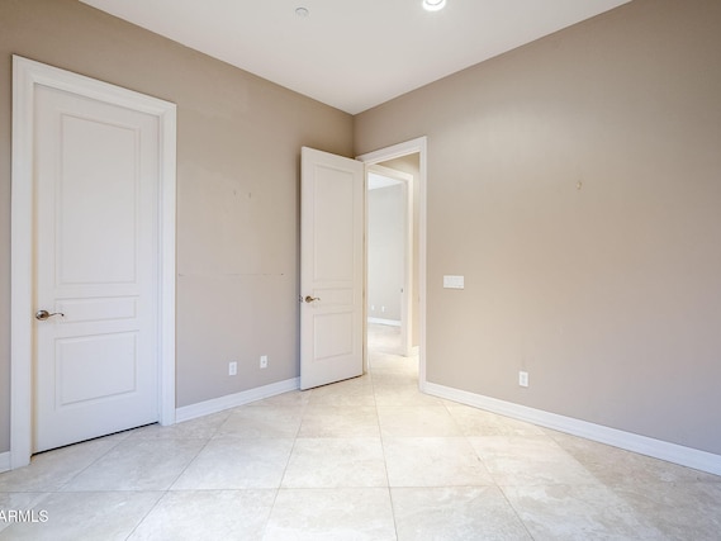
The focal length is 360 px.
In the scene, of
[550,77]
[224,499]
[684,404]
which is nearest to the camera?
[224,499]

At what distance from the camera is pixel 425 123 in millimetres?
3524

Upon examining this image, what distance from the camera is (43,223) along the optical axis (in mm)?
2335

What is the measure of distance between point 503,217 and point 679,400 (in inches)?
65.2

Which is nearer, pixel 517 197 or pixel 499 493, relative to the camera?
pixel 499 493

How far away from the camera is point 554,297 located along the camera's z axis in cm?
273

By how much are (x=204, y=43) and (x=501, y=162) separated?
99.9 inches

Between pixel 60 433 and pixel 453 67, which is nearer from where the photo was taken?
pixel 60 433

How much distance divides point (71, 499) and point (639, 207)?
368cm

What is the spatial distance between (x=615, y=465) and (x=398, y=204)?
5967 mm

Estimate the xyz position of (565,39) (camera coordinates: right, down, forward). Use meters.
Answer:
(1.50, -1.69, 2.66)

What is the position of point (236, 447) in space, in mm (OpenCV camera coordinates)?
(-827, 1182, 2436)

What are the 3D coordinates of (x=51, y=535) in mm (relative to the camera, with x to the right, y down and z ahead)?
(-1371, 1175, 1626)

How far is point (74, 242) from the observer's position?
245 centimetres

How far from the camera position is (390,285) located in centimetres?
777

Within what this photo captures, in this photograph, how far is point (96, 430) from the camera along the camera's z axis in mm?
2557

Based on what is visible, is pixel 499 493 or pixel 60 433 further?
pixel 60 433

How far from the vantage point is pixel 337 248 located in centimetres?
383

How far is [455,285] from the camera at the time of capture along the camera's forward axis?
130 inches

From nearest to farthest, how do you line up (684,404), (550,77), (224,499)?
(224,499) < (684,404) < (550,77)

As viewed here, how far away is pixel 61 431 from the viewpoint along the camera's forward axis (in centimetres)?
241

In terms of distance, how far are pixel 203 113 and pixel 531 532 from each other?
3.48 meters

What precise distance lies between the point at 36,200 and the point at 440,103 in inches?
126
